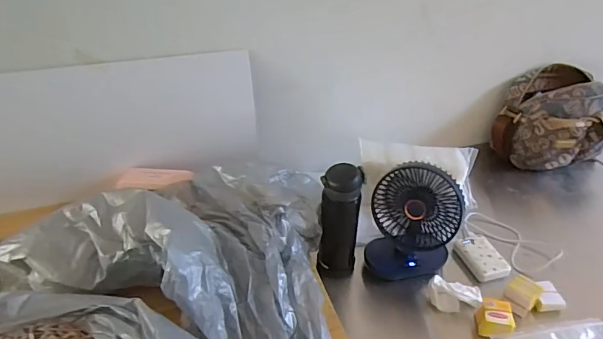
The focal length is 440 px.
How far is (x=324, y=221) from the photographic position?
2.397 ft

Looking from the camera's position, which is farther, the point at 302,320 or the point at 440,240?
the point at 440,240

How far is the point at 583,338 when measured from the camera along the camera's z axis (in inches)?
26.37

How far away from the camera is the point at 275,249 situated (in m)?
0.611

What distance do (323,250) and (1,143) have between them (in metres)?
0.627

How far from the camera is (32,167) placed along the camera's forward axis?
34.89 inches

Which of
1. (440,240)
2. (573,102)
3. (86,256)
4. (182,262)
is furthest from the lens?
(573,102)

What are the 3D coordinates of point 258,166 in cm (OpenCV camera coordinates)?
(-7.2, -0.4, 74.5)

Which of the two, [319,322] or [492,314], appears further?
[492,314]

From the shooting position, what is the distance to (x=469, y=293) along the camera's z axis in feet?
2.376

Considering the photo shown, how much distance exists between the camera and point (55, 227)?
2.016ft

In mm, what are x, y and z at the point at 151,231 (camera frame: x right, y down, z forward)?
(-193, 80, 571)

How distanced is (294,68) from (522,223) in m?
0.717

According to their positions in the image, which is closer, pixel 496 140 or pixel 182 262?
pixel 182 262

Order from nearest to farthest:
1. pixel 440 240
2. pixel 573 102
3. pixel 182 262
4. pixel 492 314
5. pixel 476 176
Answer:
pixel 182 262, pixel 492 314, pixel 440 240, pixel 573 102, pixel 476 176

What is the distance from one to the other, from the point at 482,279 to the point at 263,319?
16.41 inches

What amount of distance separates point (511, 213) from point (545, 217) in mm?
85

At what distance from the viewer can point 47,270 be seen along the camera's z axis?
61.6 cm

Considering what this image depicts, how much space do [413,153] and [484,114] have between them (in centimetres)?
30.9

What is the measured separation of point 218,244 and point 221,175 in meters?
0.155

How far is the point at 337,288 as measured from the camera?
2.647 ft

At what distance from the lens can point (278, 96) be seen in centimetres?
91.9

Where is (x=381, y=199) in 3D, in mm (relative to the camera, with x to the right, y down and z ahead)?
(139, 52, 763)
